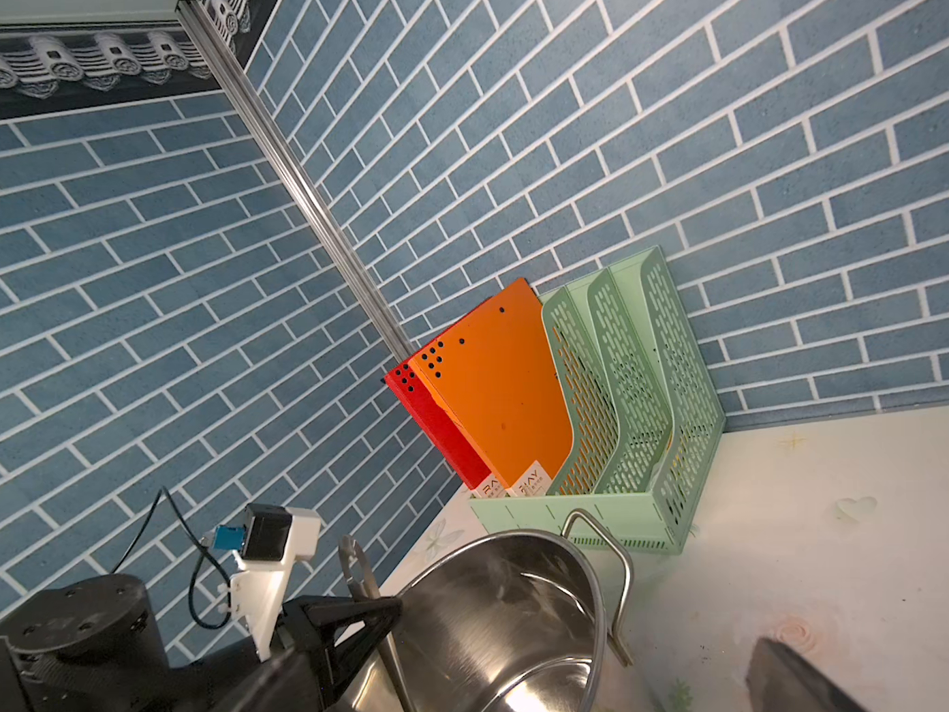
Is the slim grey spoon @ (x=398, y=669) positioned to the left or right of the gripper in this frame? left
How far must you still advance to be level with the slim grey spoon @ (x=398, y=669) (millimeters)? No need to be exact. 200 mm
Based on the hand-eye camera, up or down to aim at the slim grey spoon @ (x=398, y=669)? down
